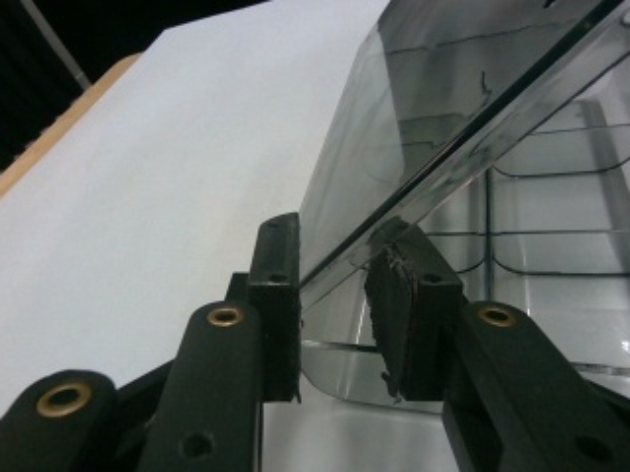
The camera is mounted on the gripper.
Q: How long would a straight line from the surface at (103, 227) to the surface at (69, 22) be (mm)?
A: 1831 millimeters
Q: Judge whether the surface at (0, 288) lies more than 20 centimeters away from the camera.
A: yes
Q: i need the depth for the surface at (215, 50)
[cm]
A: 47.5 centimeters
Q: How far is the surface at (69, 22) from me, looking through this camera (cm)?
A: 167.6 centimeters
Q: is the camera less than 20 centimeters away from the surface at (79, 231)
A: no
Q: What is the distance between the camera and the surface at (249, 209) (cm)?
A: 26.1 centimeters
